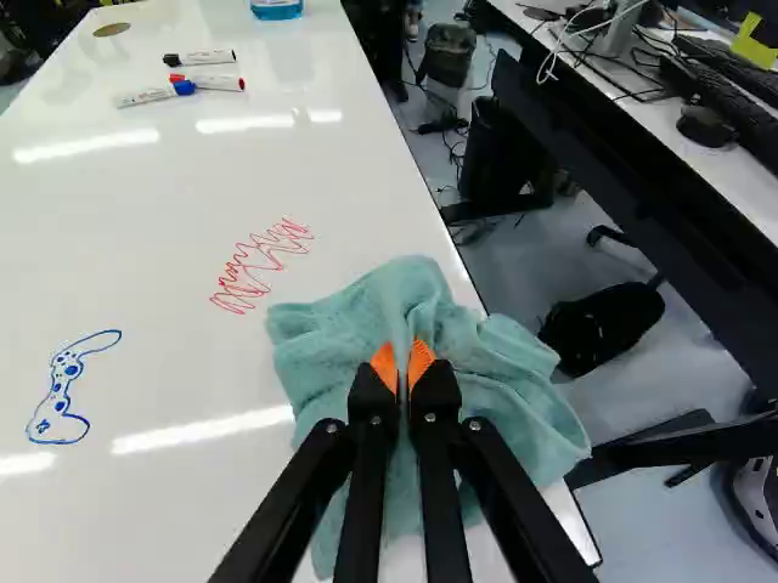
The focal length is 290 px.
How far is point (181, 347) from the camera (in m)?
0.236
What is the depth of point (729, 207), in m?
0.361
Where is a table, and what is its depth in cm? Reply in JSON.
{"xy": [146, 243], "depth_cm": 28.8}
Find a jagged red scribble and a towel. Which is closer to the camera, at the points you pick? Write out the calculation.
Jagged red scribble: at (258, 262), depth ≈ 28.2 cm
Towel: at (327, 363), depth ≈ 20.0 cm
Depths: 20.0 < 28.2
Answer: towel
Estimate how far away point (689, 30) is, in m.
0.704
